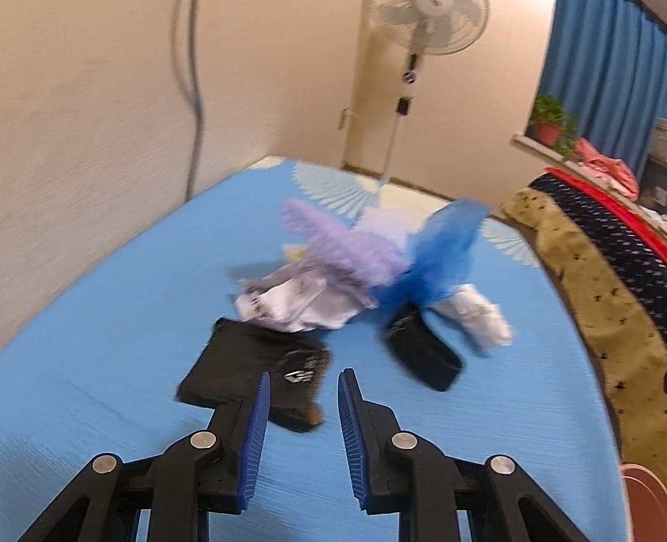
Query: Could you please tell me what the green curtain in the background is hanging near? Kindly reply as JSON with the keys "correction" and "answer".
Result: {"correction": "The curtain is blue, not green.", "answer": "It hangs near a ledge with a potted plant on it."}
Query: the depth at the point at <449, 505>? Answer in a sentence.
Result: I'd estimate 5.3 centimeters.
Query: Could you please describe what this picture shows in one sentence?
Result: A two-fingered black gripper faces a blue-covered surface scattered with crumpled purple, blue, white and black items, with a standing fan, a blue curtain and a potted plant in the background.
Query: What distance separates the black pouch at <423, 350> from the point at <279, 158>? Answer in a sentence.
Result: I get 43.5 centimeters.
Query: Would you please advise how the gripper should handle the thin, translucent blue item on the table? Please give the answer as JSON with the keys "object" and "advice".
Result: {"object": "thin, translucent blue item that looks like a plastic bag", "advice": "Pinch a gathered fold gently between the fingers and lift slowly, checking that nothing beside it is dragged along."}
